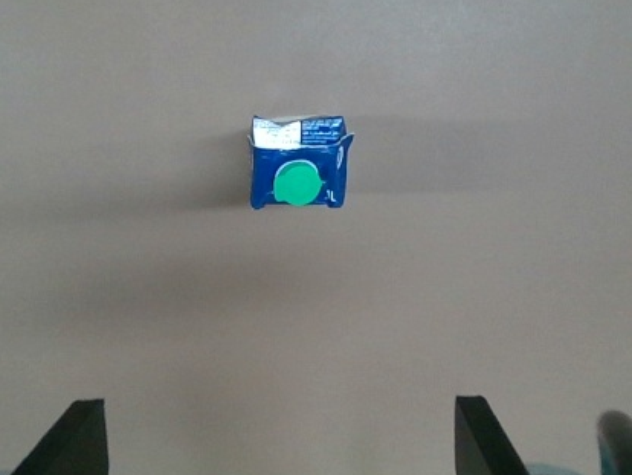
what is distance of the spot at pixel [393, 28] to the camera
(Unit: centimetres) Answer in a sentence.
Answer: From the viewpoint of this photo, the spot at pixel [393, 28] is 58.9 centimetres away.
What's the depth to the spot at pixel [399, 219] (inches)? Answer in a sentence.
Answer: The z-distance from the camera to the spot at pixel [399, 219] is 25.2 inches.
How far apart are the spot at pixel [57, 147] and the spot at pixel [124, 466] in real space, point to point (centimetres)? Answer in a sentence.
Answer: Measured point to point, the spot at pixel [57, 147] and the spot at pixel [124, 466] are 38.0 centimetres apart.
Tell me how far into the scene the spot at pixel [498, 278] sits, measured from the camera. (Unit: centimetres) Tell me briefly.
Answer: The spot at pixel [498, 278] sits 65.6 centimetres from the camera.
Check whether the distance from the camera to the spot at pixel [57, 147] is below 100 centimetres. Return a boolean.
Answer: true
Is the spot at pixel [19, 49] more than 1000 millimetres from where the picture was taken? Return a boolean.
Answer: false
